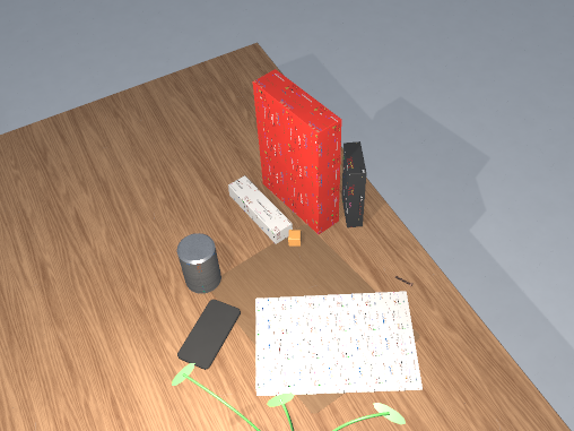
Range to the can @ x=199, y=263?
[A] 128 cm [B] 18 cm [C] 34 cm [D] 66 cm
[A]
Camera distance of the box @ x=354, y=183?
[A] 62 cm [B] 13 cm [C] 28 cm [D] 135 cm
[D]
I'd like the distance from the camera to point x=384, y=300.
[A] 394 cm [B] 134 cm [C] 229 cm
[B]
